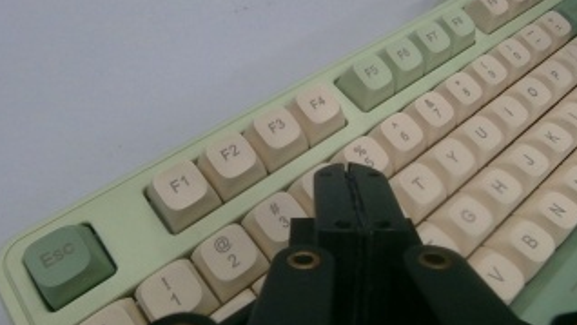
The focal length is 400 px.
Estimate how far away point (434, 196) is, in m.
0.137
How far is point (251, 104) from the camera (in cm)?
19.3
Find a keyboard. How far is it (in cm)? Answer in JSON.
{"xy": [512, 106], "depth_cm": 16.3}
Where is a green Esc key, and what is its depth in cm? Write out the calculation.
Pixel: (68, 262)
Opposite edges: (49, 235), (85, 291)
Span in pixels = sqrt((85 - 49)^2 + (291 - 235)^2) = 67 px
True span: about 1.9 cm
Distance = focal length * true span / span in pixels = 400 * 1.9 / 67 = 11.3 cm
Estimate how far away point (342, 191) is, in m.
0.086
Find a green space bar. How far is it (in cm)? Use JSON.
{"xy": [568, 287], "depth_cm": 12.5}
